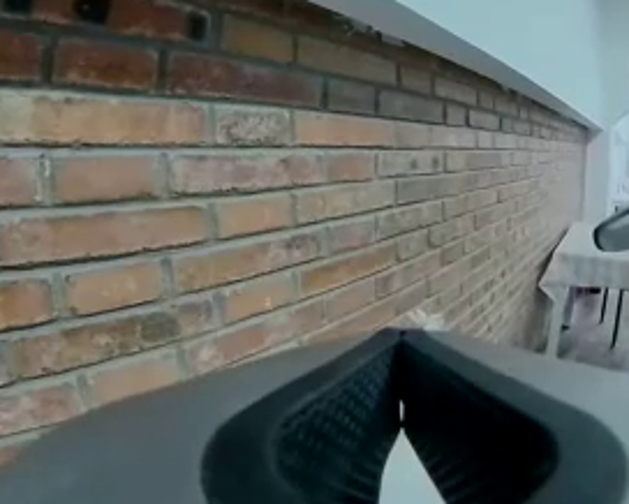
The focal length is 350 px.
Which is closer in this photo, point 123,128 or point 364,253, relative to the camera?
point 123,128

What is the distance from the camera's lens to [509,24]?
589mm

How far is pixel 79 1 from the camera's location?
0.27 meters

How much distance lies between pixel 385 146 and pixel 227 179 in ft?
1.04

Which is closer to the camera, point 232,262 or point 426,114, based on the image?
point 232,262

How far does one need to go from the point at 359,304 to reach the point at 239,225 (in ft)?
0.96

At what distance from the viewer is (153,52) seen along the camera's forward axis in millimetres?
338

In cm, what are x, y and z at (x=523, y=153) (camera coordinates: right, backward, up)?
(79.7, -113.6, 35.1)

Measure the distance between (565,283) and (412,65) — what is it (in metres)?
1.39

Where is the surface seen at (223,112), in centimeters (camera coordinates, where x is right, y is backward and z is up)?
(-11.8, -40.9, 16.7)

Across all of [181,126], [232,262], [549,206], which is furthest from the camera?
[549,206]

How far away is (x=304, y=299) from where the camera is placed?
1.854ft

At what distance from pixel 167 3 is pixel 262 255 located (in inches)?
13.39

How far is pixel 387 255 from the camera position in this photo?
0.68 m

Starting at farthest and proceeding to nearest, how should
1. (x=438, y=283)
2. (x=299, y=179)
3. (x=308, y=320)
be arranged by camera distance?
(x=438, y=283)
(x=308, y=320)
(x=299, y=179)

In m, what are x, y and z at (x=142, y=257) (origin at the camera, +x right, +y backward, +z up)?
(-0.194, -0.395, -0.012)

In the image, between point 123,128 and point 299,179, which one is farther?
point 299,179

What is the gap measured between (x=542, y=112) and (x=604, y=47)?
5.820ft

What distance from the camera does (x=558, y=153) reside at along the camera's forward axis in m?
1.55

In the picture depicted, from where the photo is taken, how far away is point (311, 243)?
0.55 m

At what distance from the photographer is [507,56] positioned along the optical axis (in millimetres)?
602

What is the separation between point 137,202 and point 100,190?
41 millimetres

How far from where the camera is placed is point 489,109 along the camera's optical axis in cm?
87.6
